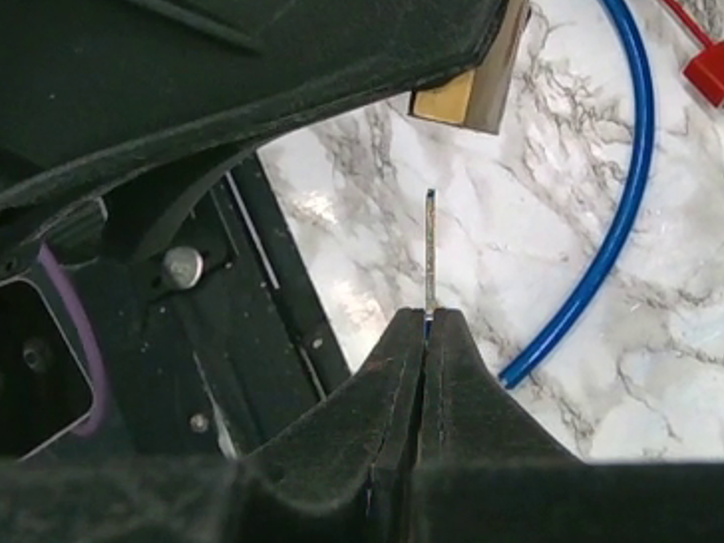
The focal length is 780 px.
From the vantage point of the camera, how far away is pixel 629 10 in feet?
1.534

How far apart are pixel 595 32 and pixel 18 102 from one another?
16.55 inches

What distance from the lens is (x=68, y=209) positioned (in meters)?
0.139

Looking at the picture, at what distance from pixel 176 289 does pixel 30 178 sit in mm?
420

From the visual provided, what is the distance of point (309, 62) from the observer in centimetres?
11.6

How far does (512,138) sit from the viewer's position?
19.04 inches

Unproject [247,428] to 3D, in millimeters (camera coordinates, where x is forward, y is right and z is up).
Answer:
(511, -70, -98)

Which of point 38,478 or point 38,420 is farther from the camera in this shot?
point 38,420

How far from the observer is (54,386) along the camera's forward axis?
0.722ft

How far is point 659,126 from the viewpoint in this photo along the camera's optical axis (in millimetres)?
455

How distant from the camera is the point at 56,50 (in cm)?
12.6

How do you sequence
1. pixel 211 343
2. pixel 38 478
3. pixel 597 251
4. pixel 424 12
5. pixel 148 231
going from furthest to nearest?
pixel 211 343 > pixel 597 251 > pixel 148 231 > pixel 424 12 > pixel 38 478

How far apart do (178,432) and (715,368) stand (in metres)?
0.334

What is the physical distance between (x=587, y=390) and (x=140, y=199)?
32.1 cm

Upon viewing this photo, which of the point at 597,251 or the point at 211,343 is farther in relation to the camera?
the point at 211,343

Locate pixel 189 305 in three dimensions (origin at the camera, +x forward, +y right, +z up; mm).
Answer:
(536, -112, -21)

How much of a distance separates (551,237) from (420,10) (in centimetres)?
37.4

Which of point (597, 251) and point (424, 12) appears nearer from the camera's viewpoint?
point (424, 12)

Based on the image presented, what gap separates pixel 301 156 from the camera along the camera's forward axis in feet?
1.733

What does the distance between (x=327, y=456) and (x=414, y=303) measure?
409mm

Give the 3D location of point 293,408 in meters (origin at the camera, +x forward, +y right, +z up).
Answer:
(0.506, -0.042, -0.085)

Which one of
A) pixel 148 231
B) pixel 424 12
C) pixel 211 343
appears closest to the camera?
pixel 424 12

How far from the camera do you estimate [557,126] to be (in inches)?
18.72
